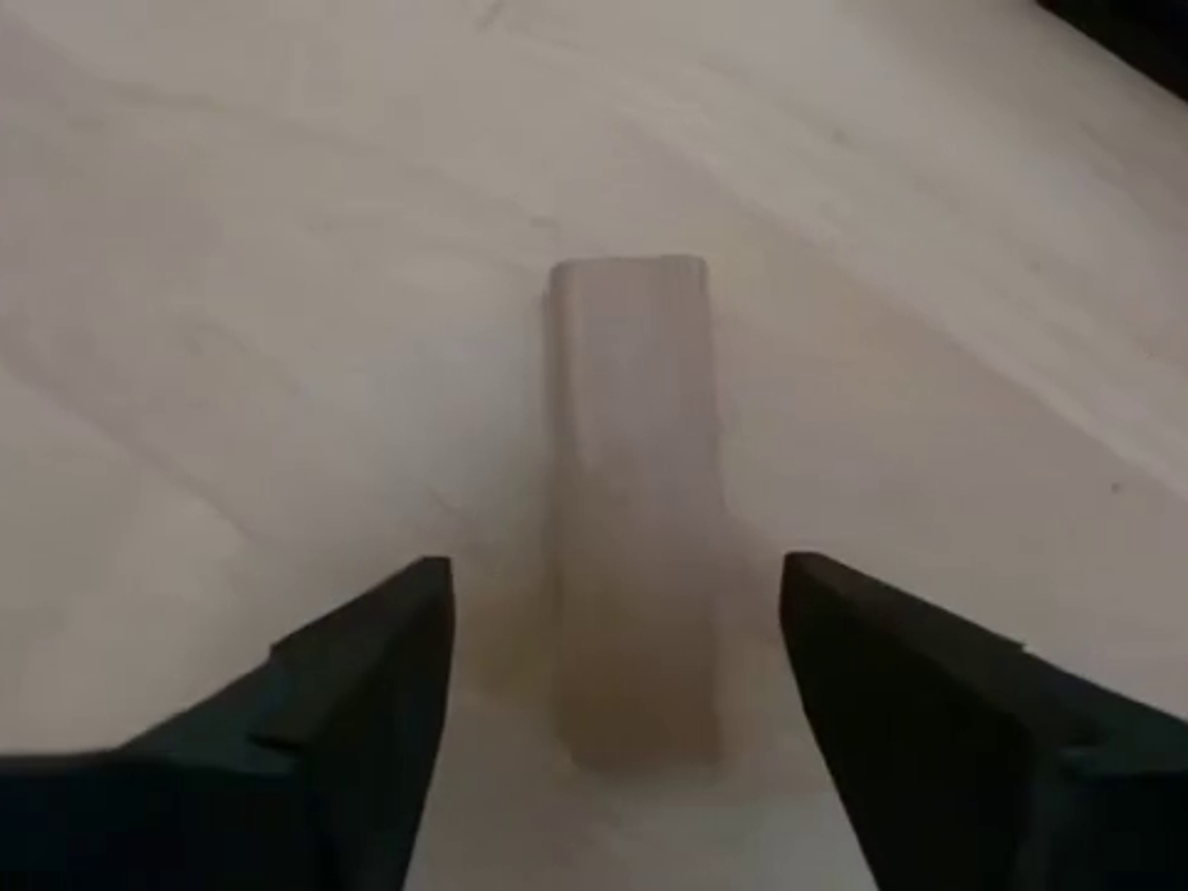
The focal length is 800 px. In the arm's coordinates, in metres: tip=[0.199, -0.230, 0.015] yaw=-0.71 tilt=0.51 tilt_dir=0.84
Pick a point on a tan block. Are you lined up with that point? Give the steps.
Tan block: at (632, 496)
Where the gripper would land: (607, 582)
Error right in the picture ≈ 0.004 m
Error up in the picture ≈ 0.014 m
Picture right, in the arm's axes = (cos(yaw), sin(yaw)) = (cos(-0.71), sin(-0.71)) = (0.758, -0.652)
Picture up, in the arm's axes = (-sin(yaw), cos(yaw)) = (0.652, 0.758)
Move = error right * picture right + error up * picture up = 0.004 * (0.758, -0.652) + 0.014 * (0.652, 0.758) = (0.012, 0.008) m
Target = tip + move = (0.199, -0.230) + (0.012, 0.008) = (0.211, -0.222) m
Length of the move = sqrt(0.012^2 + 0.008^2) = 0.014 m
Lined up (within 0.02 m)? 0.014 < 0.02, so yes
